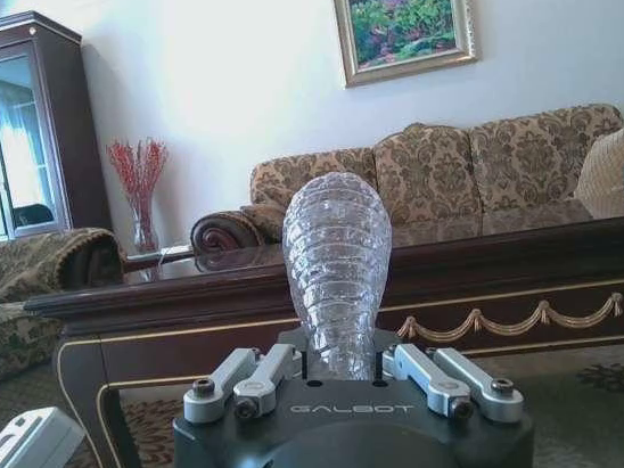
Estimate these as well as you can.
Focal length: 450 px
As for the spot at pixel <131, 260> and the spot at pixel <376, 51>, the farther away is the spot at pixel <376, 51>.
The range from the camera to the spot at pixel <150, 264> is 7.2 feet.
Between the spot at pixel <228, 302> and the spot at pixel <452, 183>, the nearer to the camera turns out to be the spot at pixel <228, 302>.
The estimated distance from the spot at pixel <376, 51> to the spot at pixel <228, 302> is 7.8 feet.
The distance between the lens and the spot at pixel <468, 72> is 8.8 feet.
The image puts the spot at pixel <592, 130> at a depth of 7.4 feet.
